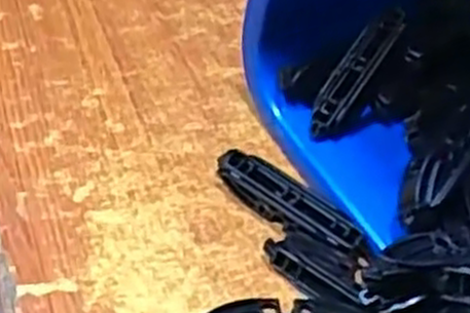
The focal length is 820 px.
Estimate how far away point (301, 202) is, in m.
0.39
